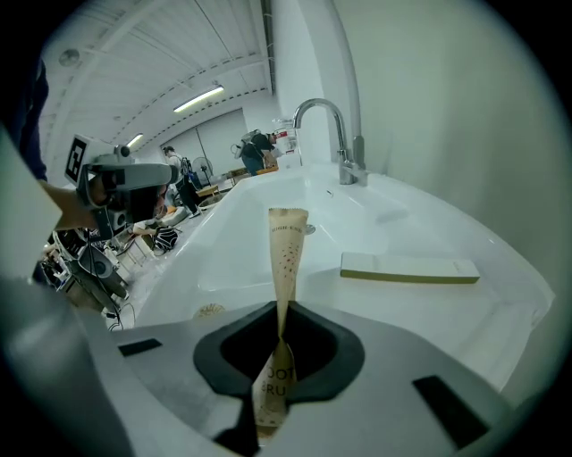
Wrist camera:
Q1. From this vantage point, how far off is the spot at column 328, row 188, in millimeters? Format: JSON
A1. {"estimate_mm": 434}

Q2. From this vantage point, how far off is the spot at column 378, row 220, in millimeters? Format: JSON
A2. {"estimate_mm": 223}

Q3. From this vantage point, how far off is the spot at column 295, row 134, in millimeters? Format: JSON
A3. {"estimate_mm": 1371}

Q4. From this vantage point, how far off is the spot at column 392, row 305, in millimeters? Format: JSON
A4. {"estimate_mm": 111}

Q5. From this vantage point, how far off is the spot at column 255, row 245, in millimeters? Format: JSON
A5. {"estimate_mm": 434}

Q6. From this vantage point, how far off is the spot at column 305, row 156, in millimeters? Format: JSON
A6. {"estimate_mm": 1215}

